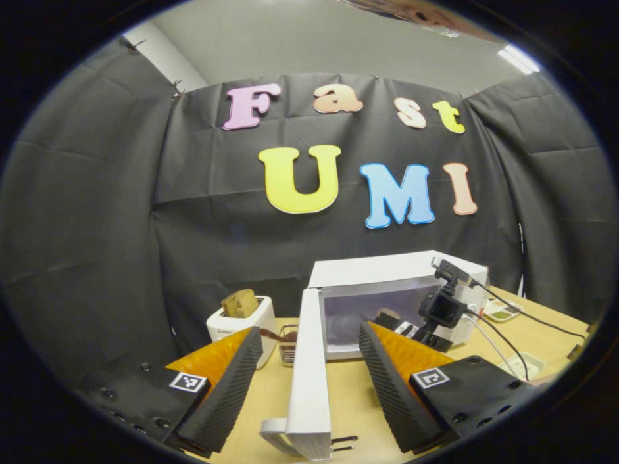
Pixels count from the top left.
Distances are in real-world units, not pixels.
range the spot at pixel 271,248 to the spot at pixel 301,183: 328 mm
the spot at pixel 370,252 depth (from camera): 839 mm
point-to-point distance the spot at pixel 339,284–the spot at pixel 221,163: 731 mm
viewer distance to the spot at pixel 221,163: 792 mm
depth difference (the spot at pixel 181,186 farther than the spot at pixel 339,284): 323 mm
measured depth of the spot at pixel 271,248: 789 mm
